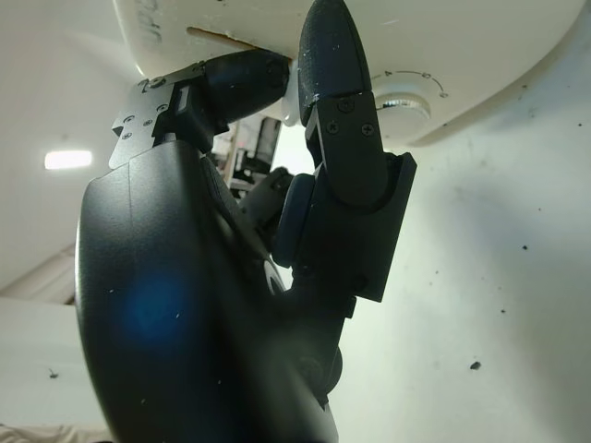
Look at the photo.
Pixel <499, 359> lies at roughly 11.2 cm from the camera.
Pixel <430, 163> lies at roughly 15.9 cm from the camera.
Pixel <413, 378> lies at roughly 15.1 cm from the camera.
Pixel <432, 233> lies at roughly 15.2 cm from the camera.
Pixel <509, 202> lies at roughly 11.6 cm from the camera.
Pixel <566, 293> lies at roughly 9.4 cm from the camera.
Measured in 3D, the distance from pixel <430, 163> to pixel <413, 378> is 12.1 cm.
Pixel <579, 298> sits 9.0 cm from the camera.
